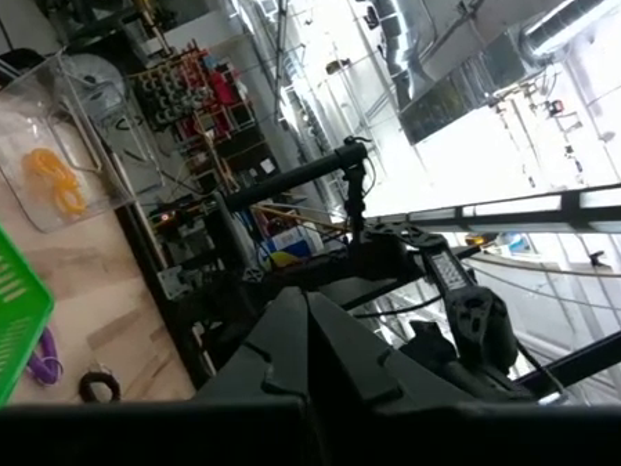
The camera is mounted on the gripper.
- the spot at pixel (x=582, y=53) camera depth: 103.0 inches
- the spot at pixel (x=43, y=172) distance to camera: 20.0 inches
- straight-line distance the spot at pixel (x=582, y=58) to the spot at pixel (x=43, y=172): 115.6 inches
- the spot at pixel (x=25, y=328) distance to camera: 11.4 inches
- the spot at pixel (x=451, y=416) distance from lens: 1.7 inches
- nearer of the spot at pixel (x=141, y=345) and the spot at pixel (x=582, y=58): the spot at pixel (x=141, y=345)
